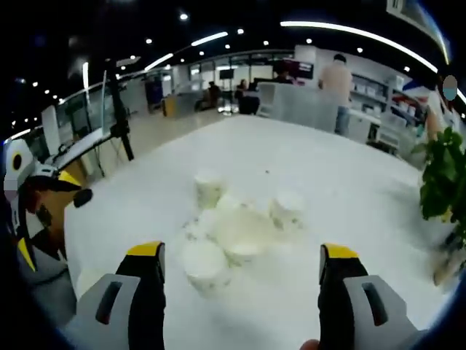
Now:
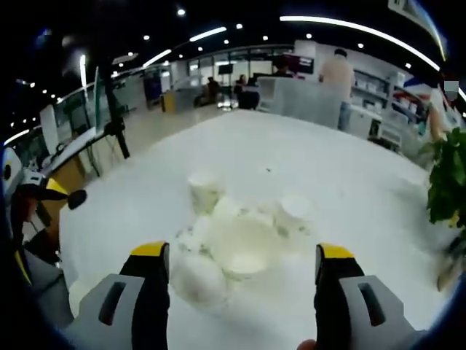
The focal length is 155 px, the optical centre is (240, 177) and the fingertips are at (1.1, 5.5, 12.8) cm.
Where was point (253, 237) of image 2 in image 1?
[252, 227]
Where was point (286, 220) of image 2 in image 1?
[280, 212]
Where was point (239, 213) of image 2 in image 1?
[239, 207]
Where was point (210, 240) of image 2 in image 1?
[214, 230]
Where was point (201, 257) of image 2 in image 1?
[206, 243]
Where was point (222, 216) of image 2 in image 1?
[224, 209]
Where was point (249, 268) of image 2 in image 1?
[248, 251]
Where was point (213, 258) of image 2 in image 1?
[217, 243]
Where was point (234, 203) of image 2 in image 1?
[234, 198]
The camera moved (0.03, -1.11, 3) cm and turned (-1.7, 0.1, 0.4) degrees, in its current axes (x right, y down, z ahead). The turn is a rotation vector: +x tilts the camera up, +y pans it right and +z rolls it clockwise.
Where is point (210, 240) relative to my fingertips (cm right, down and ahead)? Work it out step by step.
In image 1: (214, 230)
Lens distortion: too large to triangulate
Depth by eye ≈ 17.7 cm
Right of the camera ≈ -3.7 cm
Down from the camera ≈ 7.8 cm
From the fingertips = (right, down, depth) − fingertips = (-3.7, 7.8, 17.7) − (1.1, 5.5, 12.8) = (-4.8, 2.3, 4.9) cm
Between the fingers? no
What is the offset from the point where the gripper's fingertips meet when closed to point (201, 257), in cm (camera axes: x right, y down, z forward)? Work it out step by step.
In image 1: (206, 243)
Lens distortion: too large to triangulate
Depth by eye ≈ 14.0 cm
Right of the camera ≈ -4.1 cm
Down from the camera ≈ 8.2 cm
From the fingertips = (right, down, depth) − fingertips = (-4.1, 8.2, 14.0) − (1.1, 5.5, 12.8) = (-5.2, 2.7, 1.2) cm
Between the fingers? no
